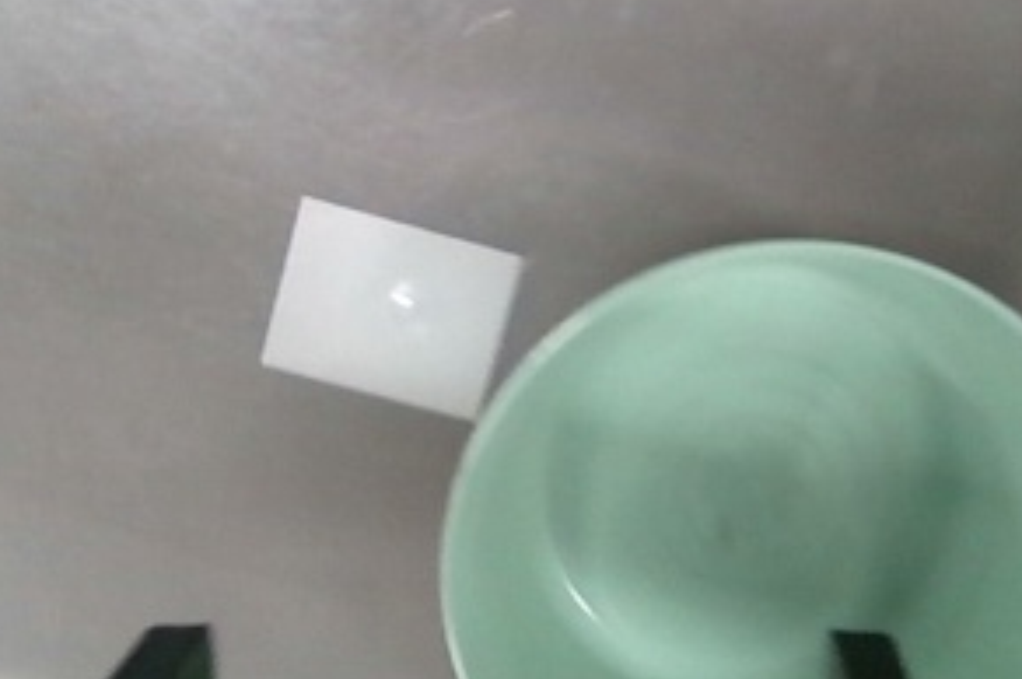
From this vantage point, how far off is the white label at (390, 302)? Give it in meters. Close to 0.27 meters.
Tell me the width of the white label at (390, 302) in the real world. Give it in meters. About 0.05 meters across.
